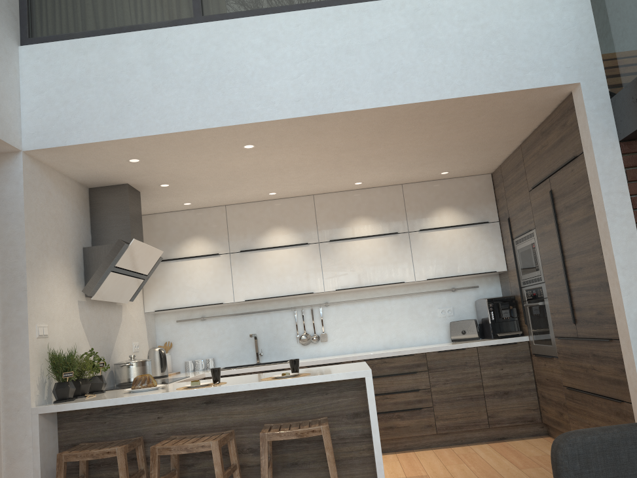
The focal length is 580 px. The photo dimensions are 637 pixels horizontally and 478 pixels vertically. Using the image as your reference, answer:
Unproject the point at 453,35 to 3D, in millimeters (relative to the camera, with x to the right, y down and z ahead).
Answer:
(837, -1261, 3605)

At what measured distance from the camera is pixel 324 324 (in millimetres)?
5739

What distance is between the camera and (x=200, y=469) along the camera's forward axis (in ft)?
11.4

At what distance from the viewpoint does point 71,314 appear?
3.99m

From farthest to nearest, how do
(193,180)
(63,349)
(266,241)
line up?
(266,241)
(193,180)
(63,349)

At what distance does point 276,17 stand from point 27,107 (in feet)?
5.45

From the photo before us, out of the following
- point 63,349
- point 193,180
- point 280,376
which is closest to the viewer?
point 280,376

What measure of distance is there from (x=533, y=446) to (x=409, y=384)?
3.57ft

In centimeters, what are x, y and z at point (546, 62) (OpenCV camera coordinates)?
(140, -108, 356)

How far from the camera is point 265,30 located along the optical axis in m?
3.66

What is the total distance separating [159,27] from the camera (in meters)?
3.71

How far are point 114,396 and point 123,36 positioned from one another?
2240 millimetres

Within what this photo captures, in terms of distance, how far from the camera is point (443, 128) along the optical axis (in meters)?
4.08

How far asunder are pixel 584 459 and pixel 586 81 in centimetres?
242

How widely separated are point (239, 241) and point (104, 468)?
254 cm

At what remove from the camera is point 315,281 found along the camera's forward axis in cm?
549

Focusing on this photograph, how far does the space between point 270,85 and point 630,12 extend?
82.6 inches

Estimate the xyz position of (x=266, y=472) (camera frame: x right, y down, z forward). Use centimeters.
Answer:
(-27, 123, 306)

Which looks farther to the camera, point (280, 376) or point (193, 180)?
point (193, 180)

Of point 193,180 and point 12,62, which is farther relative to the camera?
point 193,180

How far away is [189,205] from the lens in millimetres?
5470

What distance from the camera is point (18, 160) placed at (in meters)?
3.58

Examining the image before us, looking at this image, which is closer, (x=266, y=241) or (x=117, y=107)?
(x=117, y=107)
